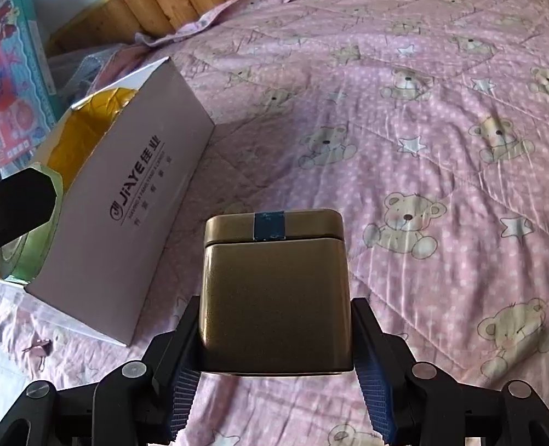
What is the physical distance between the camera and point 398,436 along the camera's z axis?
6.1 cm

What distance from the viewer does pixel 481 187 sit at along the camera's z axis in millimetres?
239

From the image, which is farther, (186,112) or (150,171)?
(186,112)

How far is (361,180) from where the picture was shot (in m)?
0.29

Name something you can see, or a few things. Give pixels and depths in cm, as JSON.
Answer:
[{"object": "box", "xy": [138, 215], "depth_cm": 31.1}, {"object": "gold tin", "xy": [275, 292], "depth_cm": 9.8}]

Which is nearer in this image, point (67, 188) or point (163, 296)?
point (163, 296)

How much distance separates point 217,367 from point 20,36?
1038 mm

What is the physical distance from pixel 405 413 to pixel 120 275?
280mm

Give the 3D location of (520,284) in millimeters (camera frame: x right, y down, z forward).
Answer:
(169, 43, 185)

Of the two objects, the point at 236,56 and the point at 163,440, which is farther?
the point at 236,56

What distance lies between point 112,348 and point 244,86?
0.40m

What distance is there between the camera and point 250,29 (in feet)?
1.97

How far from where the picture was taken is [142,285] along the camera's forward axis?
31.0cm

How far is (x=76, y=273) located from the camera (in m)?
0.24

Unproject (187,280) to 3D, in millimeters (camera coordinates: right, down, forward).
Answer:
(-81, 54, 305)

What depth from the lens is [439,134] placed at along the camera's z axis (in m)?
0.28

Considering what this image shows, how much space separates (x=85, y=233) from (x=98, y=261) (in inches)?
1.09

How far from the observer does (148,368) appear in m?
0.08
